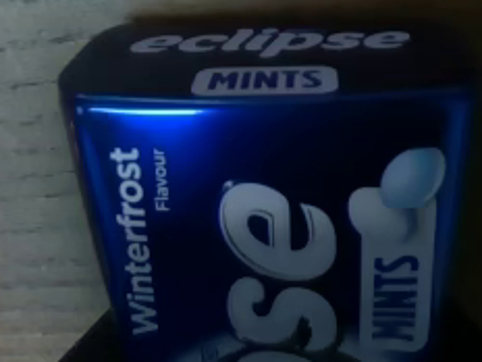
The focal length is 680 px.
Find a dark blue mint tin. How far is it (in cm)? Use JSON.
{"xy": [273, 136], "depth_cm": 6.0}
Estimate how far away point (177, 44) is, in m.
0.073
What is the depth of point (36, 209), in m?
0.089
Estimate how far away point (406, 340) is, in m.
0.066
